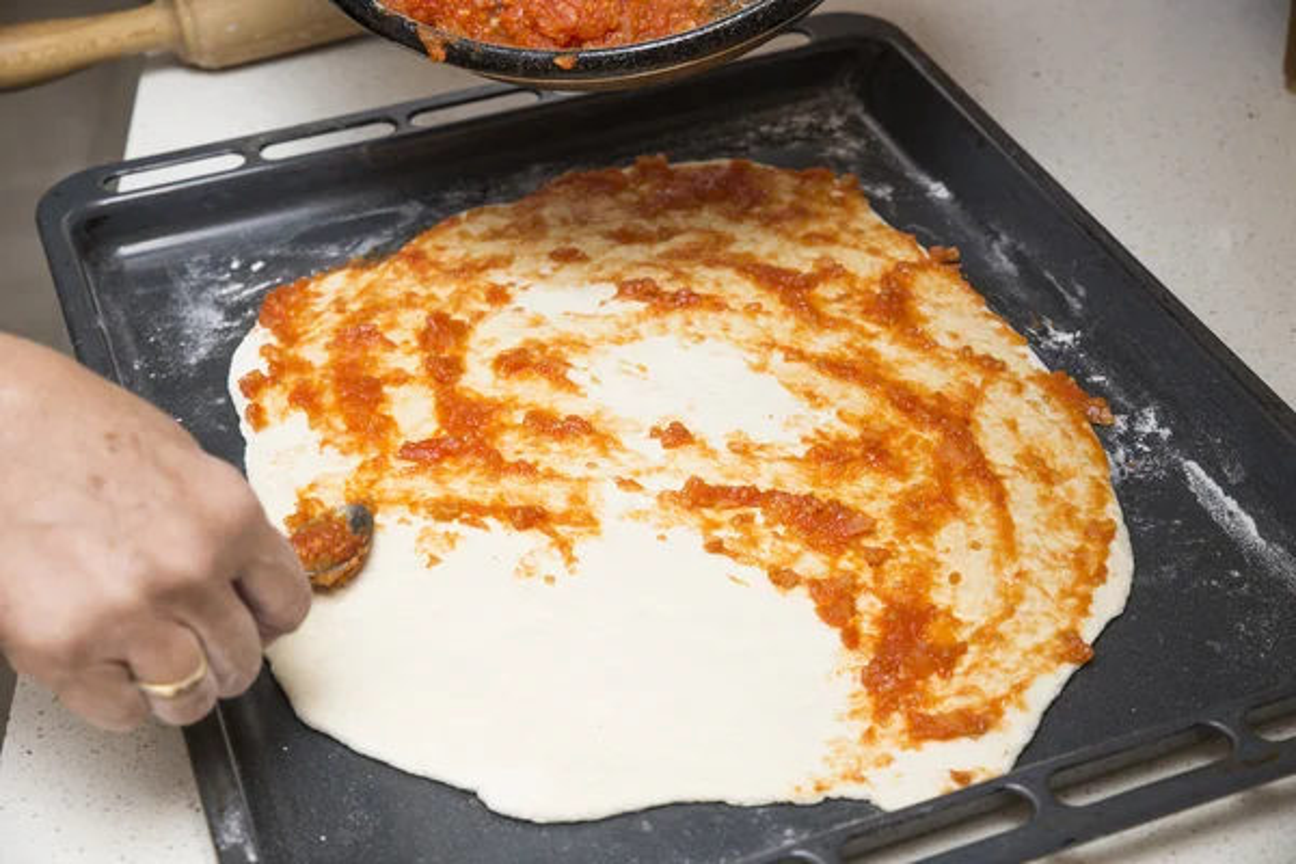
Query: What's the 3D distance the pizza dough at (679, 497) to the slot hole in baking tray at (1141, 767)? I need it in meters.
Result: 0.217 meters
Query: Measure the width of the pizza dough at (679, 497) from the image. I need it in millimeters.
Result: 367 millimeters
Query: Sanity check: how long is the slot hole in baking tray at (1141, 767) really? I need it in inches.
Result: 2.7 inches
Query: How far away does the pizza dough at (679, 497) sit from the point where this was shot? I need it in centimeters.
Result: 92.2 centimeters
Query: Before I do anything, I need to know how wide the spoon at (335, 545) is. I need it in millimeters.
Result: 37 millimeters
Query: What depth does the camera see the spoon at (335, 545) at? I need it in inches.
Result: 34.7 inches
